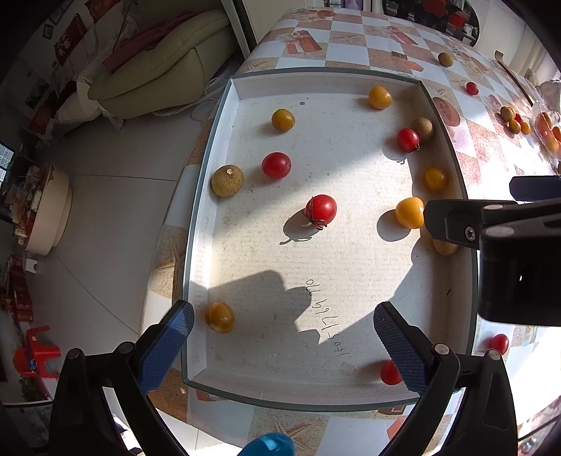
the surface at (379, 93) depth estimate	165 millimetres
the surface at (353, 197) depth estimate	165 millimetres
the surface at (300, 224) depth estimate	167 millimetres
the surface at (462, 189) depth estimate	124 millimetres
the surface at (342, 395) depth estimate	123 millimetres
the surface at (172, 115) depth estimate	1068 millimetres
